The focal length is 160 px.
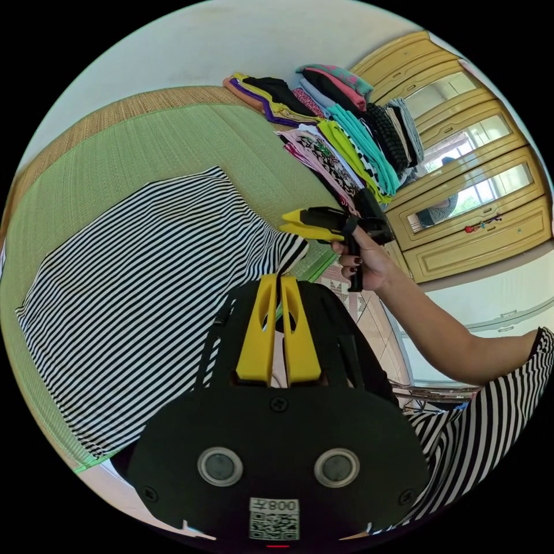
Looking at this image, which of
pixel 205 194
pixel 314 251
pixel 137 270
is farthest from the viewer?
pixel 314 251

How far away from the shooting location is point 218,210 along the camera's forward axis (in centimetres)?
32.9

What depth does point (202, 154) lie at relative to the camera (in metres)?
0.340

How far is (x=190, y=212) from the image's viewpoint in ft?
0.973

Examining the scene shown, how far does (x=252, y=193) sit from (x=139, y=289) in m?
0.352

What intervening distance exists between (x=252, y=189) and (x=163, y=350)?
0.431 meters

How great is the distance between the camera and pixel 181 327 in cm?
24.8

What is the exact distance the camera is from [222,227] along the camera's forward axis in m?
0.326

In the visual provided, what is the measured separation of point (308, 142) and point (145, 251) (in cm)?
67.0

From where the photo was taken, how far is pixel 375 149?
0.436 meters

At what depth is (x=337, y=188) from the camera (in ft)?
1.904

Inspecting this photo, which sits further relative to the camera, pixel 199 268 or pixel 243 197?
pixel 243 197

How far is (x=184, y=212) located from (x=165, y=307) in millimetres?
195

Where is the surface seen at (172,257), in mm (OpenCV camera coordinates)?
(-198, -47, 263)

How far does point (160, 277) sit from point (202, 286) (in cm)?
8.1

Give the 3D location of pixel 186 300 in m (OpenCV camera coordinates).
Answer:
(-0.165, 0.033, 0.262)

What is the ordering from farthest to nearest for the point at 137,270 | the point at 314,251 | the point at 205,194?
the point at 314,251
the point at 205,194
the point at 137,270

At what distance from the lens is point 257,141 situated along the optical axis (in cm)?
45.9

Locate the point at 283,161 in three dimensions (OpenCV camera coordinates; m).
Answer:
(0.017, -0.442, 0.499)

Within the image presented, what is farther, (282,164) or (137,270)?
(282,164)

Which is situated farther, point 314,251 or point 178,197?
point 314,251

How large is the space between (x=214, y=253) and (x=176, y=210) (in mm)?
127

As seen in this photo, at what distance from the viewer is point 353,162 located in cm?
48.3
